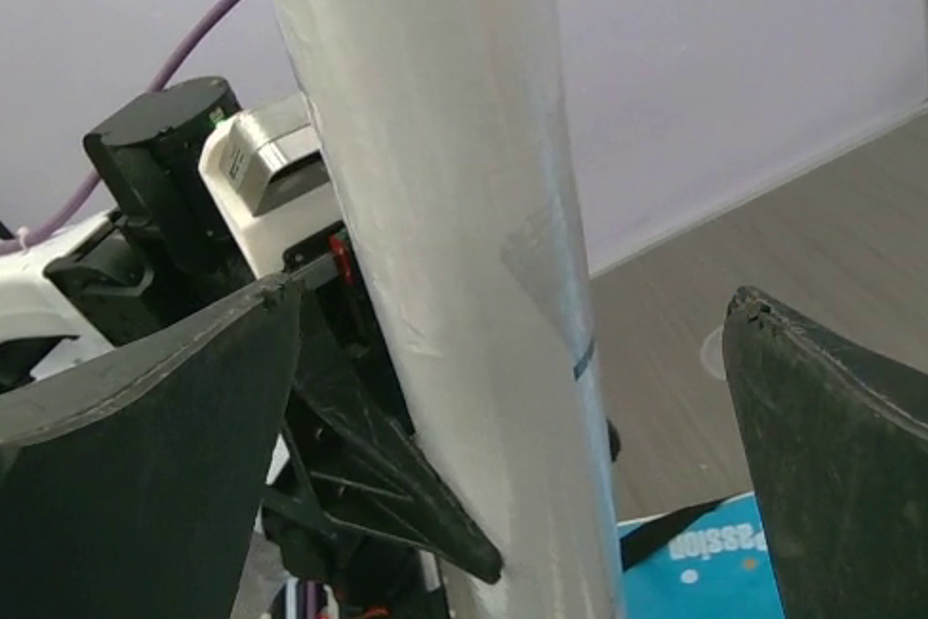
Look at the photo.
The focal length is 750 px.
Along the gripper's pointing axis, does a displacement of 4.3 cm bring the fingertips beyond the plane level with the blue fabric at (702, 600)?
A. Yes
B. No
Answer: A. Yes
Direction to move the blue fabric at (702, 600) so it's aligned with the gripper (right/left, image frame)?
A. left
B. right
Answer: A. left
